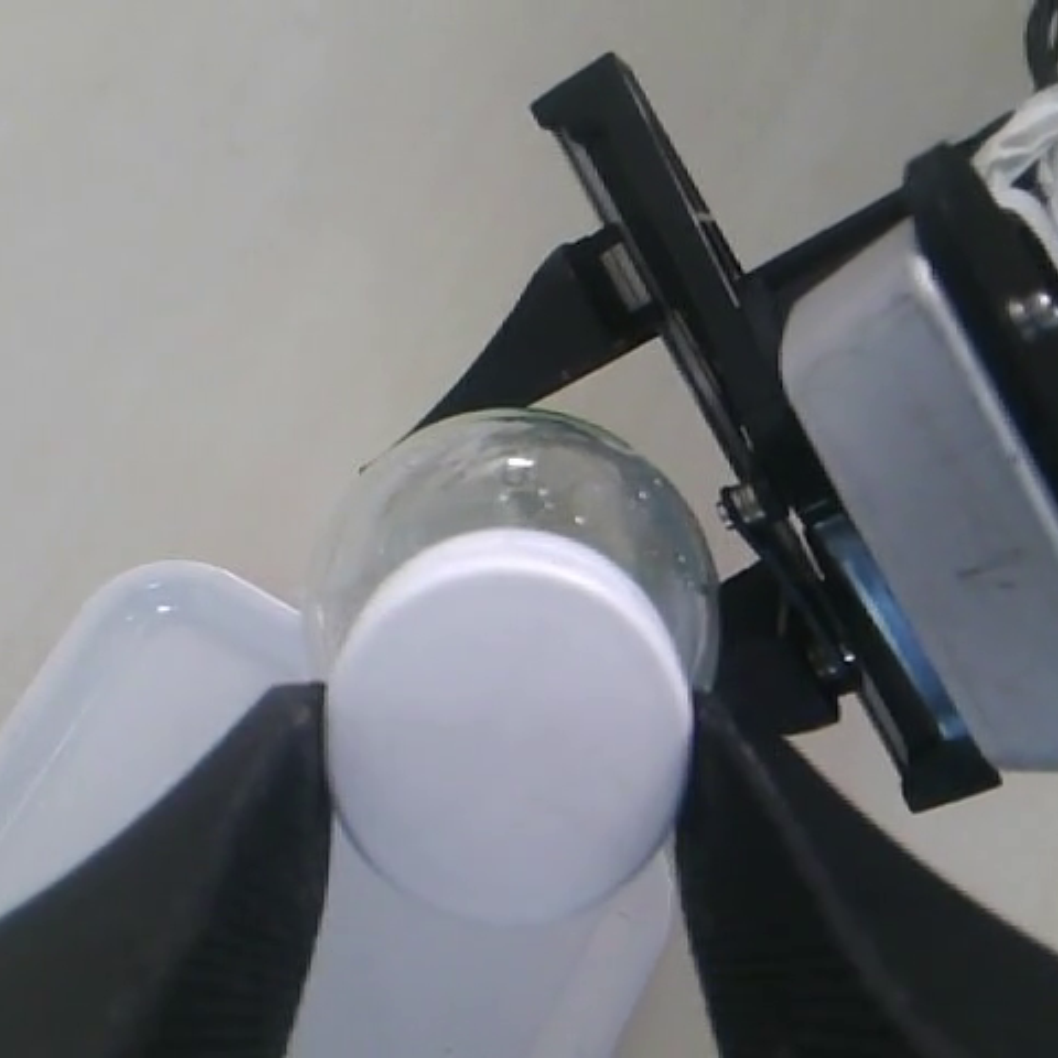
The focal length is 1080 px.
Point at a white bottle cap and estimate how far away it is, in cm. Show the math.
Location: (512, 688)
Edges: (509, 530), (509, 922)
Span in pixels = 922 - 530 = 392 px
Actual span ≈ 3.8 cm
Depth = focal length × actual span / span in pixels = 1080 × 3.8 / 392 = 10.5 cm
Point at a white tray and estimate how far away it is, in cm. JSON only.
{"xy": [179, 644], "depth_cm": 32.1}
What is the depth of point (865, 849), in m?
0.084
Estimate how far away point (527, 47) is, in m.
0.366
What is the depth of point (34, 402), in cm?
32.8
